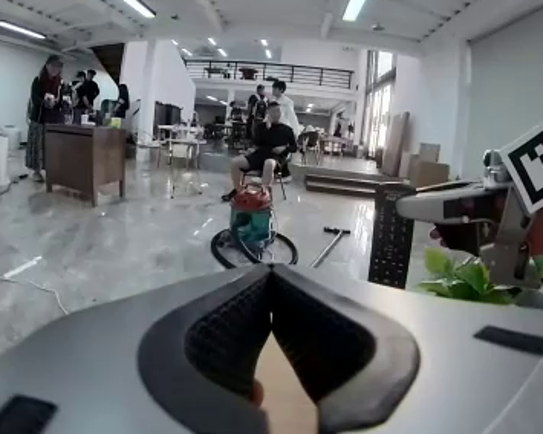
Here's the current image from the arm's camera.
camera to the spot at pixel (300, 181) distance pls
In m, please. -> 4.31
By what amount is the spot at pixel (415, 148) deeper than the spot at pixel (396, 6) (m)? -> 1.62
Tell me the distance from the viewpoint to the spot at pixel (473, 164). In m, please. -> 2.61
